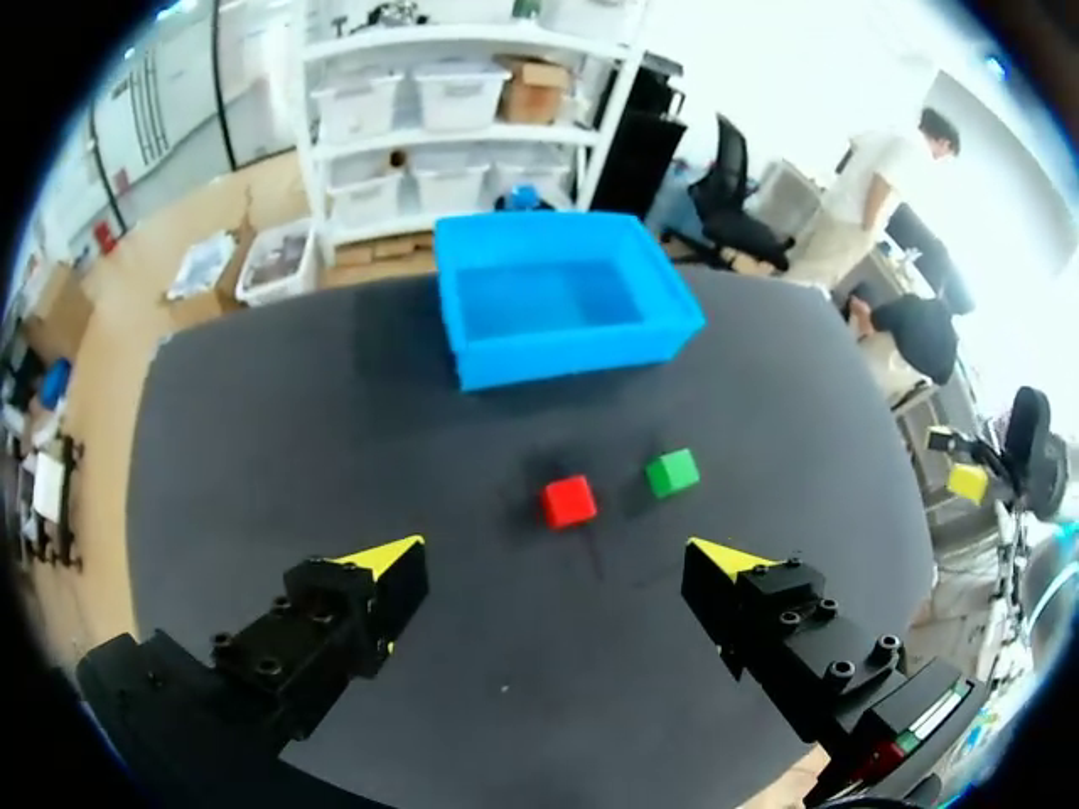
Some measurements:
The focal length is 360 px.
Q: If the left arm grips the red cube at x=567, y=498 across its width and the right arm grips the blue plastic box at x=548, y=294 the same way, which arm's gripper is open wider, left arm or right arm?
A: right arm
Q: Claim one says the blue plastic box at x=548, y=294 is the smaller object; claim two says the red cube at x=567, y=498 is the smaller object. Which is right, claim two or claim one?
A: claim two
